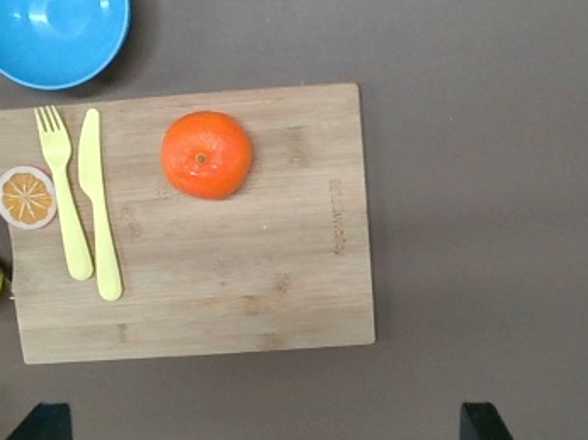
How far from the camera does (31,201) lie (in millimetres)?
595

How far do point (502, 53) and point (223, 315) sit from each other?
0.343m

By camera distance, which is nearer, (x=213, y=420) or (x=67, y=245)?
(x=67, y=245)

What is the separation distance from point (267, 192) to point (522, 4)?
0.278 meters

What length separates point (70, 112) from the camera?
0.580 m

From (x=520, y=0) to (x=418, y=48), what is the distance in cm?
9.7

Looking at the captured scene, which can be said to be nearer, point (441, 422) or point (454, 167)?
point (454, 167)

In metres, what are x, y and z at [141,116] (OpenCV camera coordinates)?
(-0.134, -0.092, 0.578)

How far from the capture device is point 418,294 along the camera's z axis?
61.2 centimetres

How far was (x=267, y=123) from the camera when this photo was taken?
1.887 ft

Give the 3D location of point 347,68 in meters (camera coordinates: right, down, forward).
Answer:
(0.047, -0.134, 0.574)

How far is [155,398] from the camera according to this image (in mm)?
647

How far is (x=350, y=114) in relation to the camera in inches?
22.42

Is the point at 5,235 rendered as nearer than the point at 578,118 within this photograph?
No

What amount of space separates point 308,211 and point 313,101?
3.86 inches

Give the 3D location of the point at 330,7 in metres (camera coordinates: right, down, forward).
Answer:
(0.032, -0.186, 0.564)

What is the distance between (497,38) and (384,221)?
190mm

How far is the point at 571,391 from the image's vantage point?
0.624 metres

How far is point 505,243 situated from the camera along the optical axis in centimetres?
59.9

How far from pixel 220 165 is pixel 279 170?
71 mm

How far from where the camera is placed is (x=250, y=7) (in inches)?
22.34
